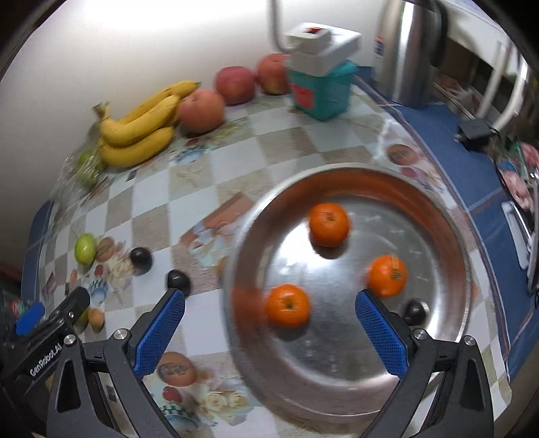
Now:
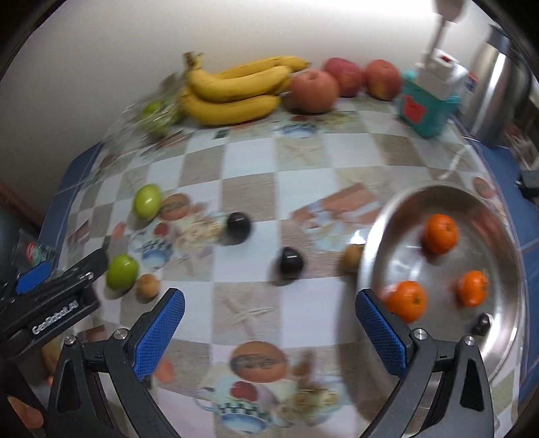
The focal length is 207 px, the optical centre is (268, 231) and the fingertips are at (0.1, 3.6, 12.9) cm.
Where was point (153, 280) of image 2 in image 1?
[98, 313]
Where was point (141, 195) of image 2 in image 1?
[79, 244]
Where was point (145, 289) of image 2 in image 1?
[92, 321]
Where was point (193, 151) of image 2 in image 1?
[113, 196]
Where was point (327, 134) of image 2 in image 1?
[213, 151]
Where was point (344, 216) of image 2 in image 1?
[224, 230]
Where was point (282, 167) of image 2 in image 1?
[173, 196]
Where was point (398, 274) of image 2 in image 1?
[282, 276]
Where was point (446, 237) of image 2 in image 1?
[328, 228]
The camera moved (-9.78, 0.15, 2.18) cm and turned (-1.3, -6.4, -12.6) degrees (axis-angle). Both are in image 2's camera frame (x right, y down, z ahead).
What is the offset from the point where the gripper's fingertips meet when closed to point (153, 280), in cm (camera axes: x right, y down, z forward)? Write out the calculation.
Same point in image 1: (98, 313)
Lens distortion: too large to triangulate
Estimated depth ~ 19.0 cm
Right of the camera ~ -12.1 cm
Down from the camera ~ 5.1 cm
From the fingertips = (right, down, depth) - fingertips = (-12.1, 5.1, 19.0) - (0.1, 3.6, 12.9) = (-12.2, 1.5, 6.1) cm
Would closing now pinch that exact spot? no
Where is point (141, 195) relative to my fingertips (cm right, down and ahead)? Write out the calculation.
Same point in image 1: (79, 244)
Lens distortion: too large to triangulate
Estimated depth ~ 21.8 cm
Right of the camera ~ -15.6 cm
Down from the camera ~ -4.5 cm
From the fingertips = (right, down, depth) - fingertips = (-15.6, -4.5, 21.8) - (0.1, 3.6, 12.9) = (-15.7, -8.1, 8.9) cm
Would closing now pinch that exact spot? no
